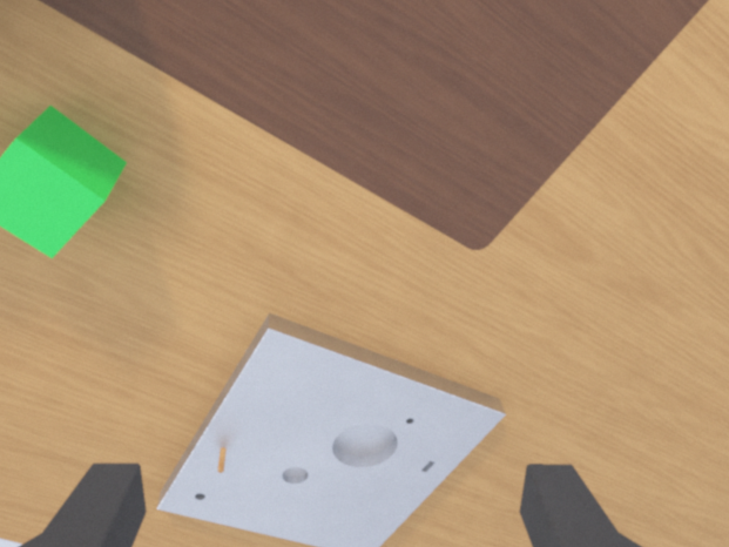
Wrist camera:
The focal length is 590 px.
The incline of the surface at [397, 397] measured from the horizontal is 0°.
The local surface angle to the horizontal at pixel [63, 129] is 90°.
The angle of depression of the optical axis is 55°.
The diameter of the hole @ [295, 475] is 2 centimeters.
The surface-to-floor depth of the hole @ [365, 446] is 1 centimeter.
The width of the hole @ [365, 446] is 5 centimeters.
